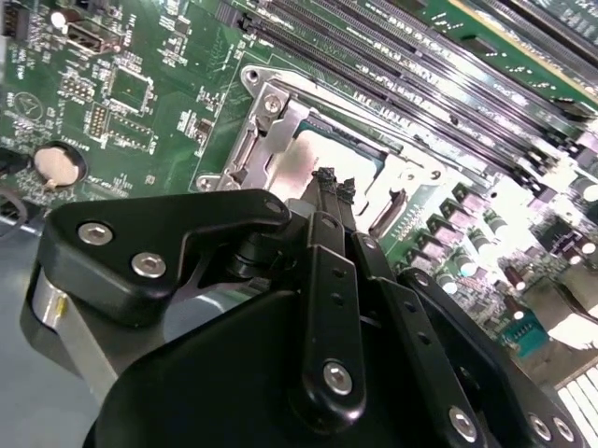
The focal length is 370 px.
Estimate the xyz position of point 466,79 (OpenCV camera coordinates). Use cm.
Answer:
(6.8, -5.8, 14.8)

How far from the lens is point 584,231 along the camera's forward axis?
18.6cm

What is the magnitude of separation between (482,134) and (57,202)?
209mm

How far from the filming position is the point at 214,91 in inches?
6.22

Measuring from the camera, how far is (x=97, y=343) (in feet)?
0.212

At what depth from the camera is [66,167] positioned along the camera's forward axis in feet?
0.566

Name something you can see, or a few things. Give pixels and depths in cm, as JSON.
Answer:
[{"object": "cpu cover", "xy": [280, 119], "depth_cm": 15.6}, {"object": "bright cpu", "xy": [304, 160], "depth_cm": 16.4}]

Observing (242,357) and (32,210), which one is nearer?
(242,357)

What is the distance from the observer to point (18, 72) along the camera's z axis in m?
0.157

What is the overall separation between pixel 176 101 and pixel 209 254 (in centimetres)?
9.2

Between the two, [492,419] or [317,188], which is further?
[317,188]

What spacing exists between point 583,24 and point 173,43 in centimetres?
15.8

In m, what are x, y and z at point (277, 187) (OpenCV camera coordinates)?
(-0.009, -0.016, 0.172)

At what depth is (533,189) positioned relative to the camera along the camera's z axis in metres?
0.159

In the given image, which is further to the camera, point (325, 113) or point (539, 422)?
point (325, 113)

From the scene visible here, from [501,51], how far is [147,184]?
0.160 metres

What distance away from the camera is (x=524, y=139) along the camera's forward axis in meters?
0.160

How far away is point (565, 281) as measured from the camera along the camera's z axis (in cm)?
19.5
